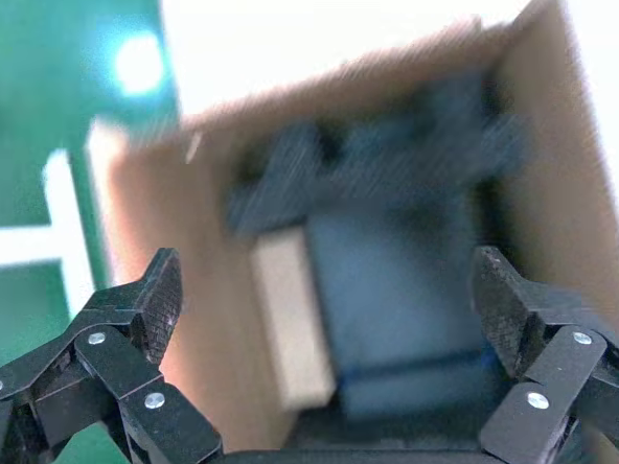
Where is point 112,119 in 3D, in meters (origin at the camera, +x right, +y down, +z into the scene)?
(-0.221, -0.126, 0.500)

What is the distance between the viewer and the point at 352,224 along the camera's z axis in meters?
0.464

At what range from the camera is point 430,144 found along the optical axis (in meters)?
0.366

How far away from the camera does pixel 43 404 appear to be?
9.0 cm

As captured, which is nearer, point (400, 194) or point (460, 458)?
point (460, 458)

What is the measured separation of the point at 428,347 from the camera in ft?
1.536

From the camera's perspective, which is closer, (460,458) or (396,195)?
(460,458)

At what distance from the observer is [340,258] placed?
0.473m

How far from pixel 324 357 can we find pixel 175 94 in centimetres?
32.6

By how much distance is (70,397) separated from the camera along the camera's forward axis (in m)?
0.095

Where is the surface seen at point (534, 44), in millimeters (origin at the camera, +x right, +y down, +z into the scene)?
(131, -110, 271)

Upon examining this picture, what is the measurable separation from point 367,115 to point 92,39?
0.324m

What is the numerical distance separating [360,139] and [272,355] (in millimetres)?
250

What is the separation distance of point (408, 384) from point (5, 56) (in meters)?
0.583

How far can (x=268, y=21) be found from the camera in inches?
17.72

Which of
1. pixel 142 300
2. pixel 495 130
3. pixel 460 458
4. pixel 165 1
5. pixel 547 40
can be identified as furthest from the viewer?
pixel 165 1

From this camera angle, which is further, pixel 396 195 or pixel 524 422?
pixel 396 195

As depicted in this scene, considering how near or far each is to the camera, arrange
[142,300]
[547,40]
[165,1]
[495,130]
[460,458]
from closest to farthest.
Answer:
[460,458] < [142,300] < [547,40] < [495,130] < [165,1]

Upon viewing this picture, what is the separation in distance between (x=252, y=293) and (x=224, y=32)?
0.883 feet

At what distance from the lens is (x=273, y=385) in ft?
1.585

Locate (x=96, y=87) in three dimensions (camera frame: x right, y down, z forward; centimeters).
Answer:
(-23.9, -16.2, 49.9)

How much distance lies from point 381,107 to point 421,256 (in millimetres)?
154

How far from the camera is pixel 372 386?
0.481m
